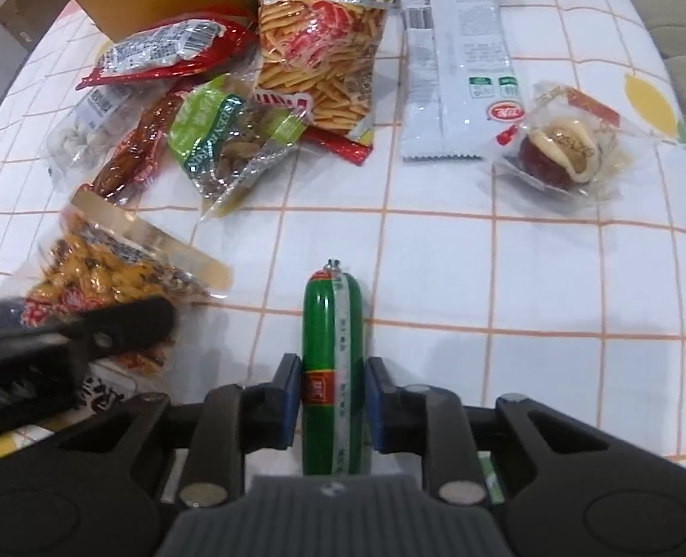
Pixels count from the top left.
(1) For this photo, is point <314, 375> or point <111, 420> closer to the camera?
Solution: Point <111, 420>
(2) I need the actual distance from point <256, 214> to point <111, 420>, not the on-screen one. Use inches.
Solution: Around 5.7 in
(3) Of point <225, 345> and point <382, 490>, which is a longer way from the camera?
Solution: Point <225, 345>
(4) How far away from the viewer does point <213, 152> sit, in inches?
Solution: Around 7.7 in
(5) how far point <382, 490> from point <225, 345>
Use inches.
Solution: Around 5.8 in
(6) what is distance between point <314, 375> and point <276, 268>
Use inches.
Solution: Around 2.9 in
